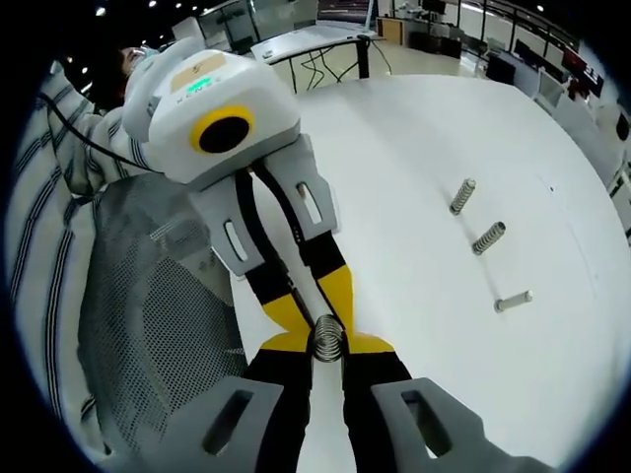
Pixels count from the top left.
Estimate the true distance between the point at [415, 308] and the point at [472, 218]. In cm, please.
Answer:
14.6 cm.
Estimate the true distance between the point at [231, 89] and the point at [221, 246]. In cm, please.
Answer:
8.9 cm.
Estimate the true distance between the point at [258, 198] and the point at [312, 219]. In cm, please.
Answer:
19.3 cm.
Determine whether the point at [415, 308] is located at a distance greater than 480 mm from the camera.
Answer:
No.
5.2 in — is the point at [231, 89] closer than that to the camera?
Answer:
Yes.
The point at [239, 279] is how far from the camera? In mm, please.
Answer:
243 mm.
